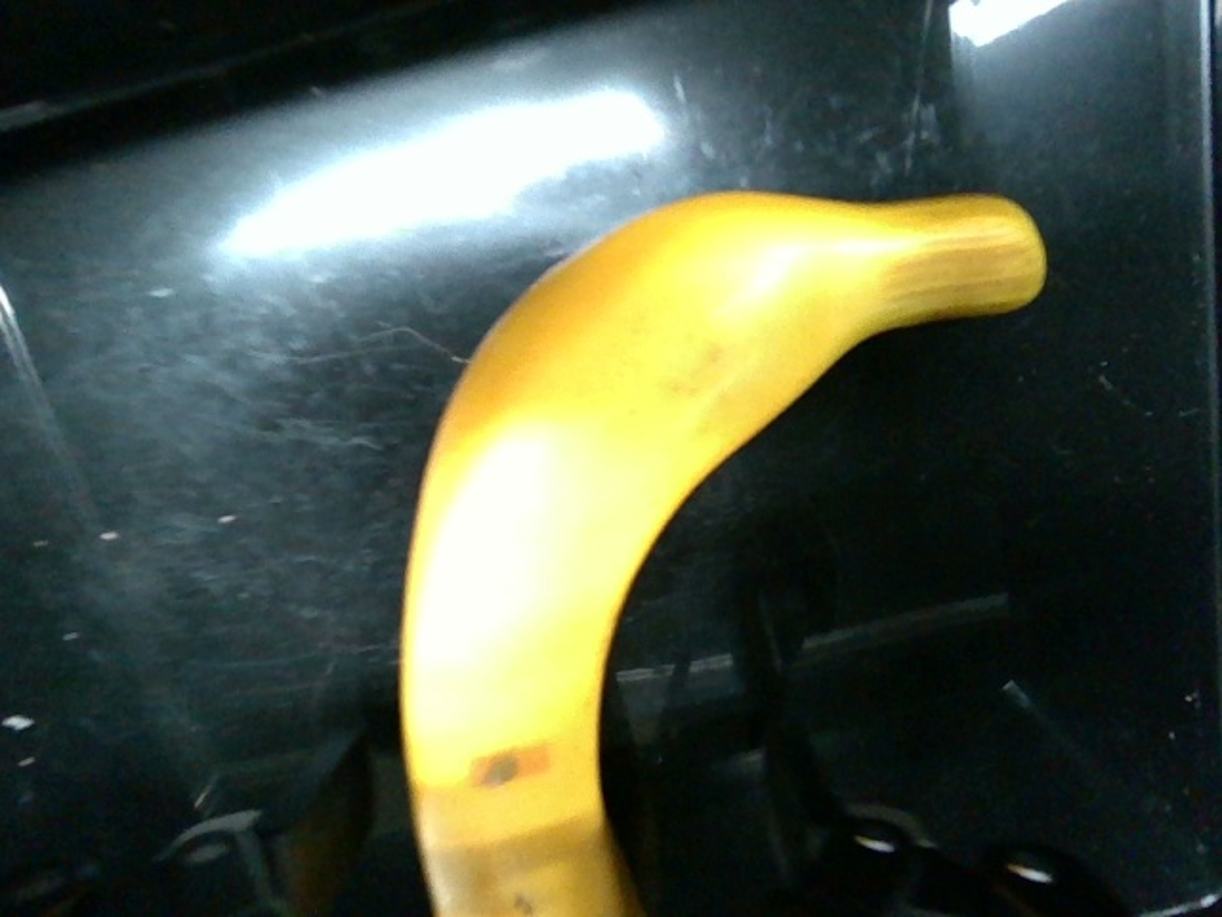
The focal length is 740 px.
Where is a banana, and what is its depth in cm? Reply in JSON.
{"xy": [573, 574], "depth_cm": 10.6}
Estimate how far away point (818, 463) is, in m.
0.140
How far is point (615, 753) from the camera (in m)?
0.157
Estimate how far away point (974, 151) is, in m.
0.124
